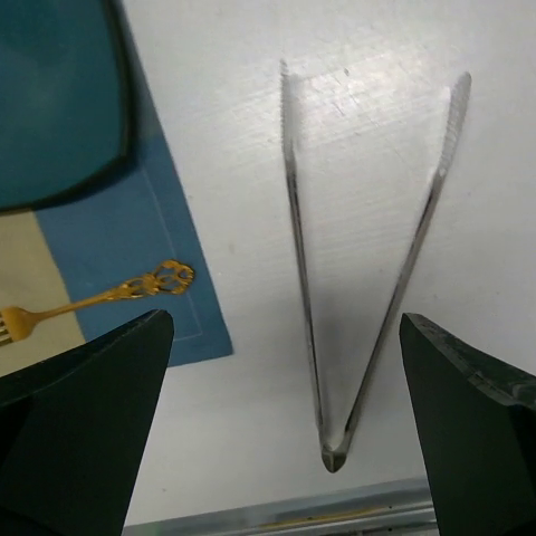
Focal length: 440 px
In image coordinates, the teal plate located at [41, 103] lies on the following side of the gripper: left.
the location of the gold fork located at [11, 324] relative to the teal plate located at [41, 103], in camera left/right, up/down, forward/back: 54 millimeters to the left, 150 millimeters down and 53 millimeters forward
